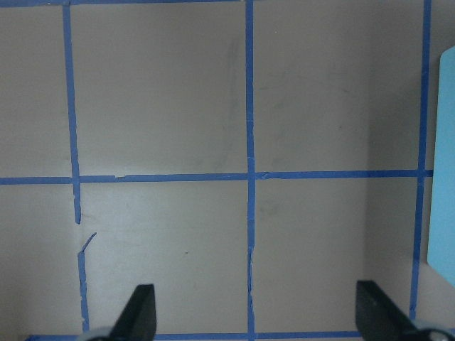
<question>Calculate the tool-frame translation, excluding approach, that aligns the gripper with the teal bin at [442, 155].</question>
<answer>right 27.0 cm, up 5.2 cm</answer>
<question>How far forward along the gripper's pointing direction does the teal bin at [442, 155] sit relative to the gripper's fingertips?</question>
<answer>approximately 27.9 cm</answer>
